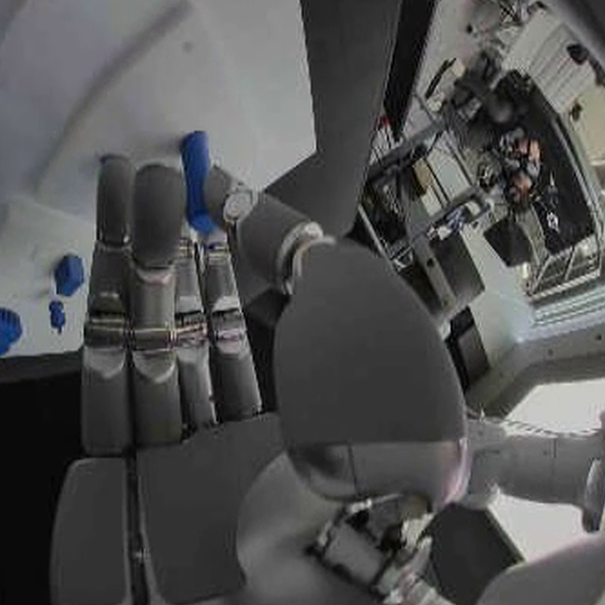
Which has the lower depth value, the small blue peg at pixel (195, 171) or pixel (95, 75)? pixel (95, 75)
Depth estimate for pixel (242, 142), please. 16.0cm
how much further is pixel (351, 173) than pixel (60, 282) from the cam 21.4cm
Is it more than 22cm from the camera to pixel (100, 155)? no
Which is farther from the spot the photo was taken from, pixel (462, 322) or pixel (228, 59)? pixel (462, 322)
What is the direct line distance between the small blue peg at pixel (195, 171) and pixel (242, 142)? 5.9cm
